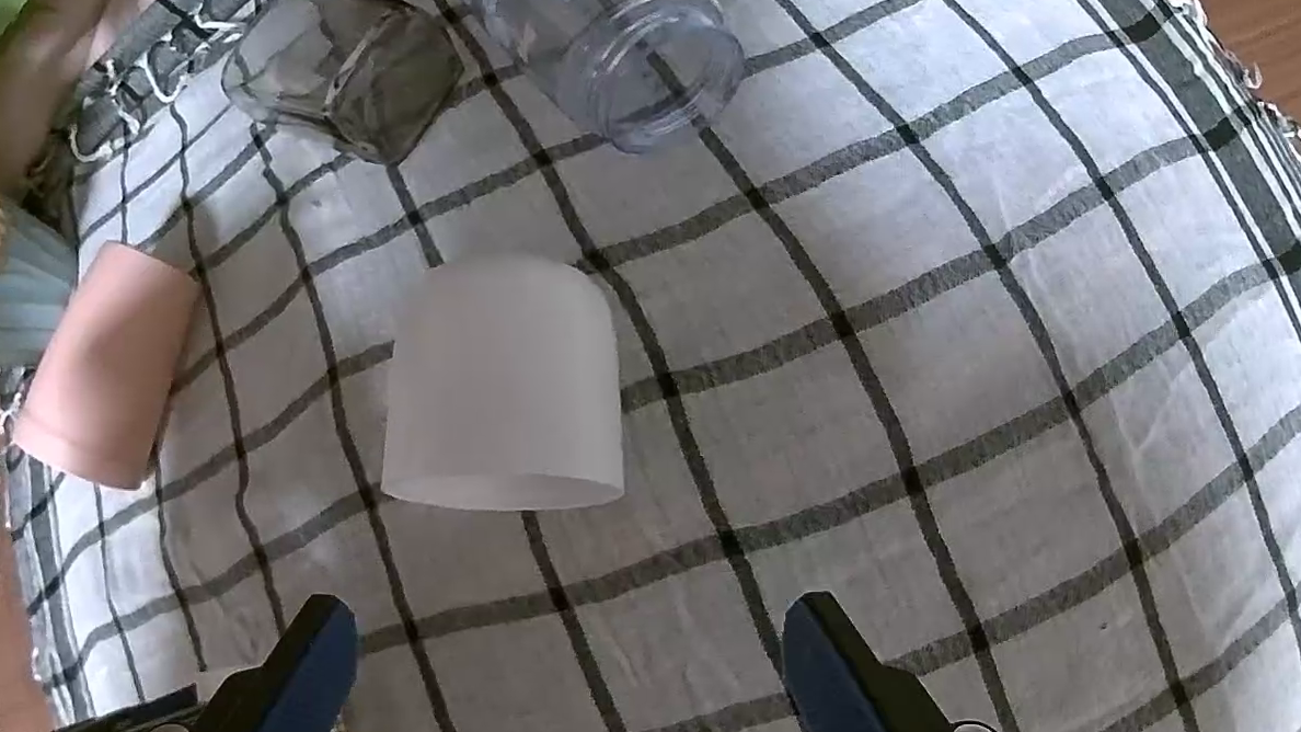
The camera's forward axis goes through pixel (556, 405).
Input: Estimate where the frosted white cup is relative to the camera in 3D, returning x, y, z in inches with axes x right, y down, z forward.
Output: (-0.6, -0.4, 6.5)
